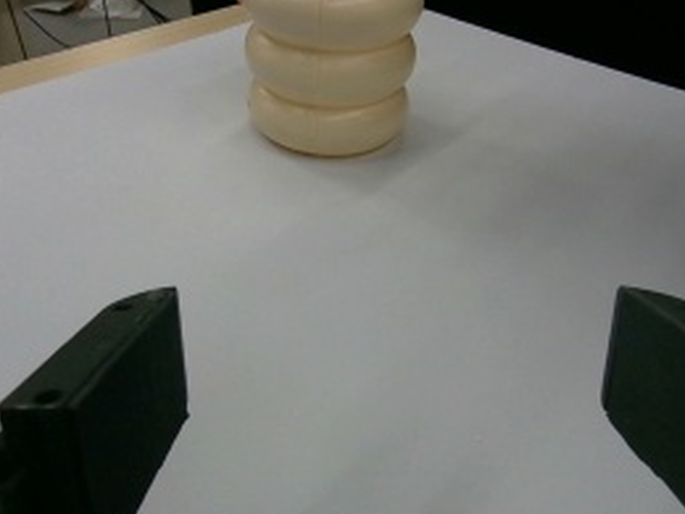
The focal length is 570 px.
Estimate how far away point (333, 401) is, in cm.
22.2
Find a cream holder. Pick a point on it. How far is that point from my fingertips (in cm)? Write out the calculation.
Where the fingertips would meet: at (399, 317), depth ≈ 11.4 cm
Cream holder: at (333, 11), depth ≈ 28.8 cm
Forward = object depth - fingertip depth = 28.8 - 11.4 = 17.4 cm
Right of the fingertips ≈ -1.8 cm
Down from the fingertips ≈ -14.3 cm
Straight-line distance = sqrt(forward^2 + right^2 + down^2) = sqrt(17.4^2 + (-1.8)^2 + (-14.3)^2) = 22.6 cm
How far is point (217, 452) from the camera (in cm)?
20.2
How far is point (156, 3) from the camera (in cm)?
166.0
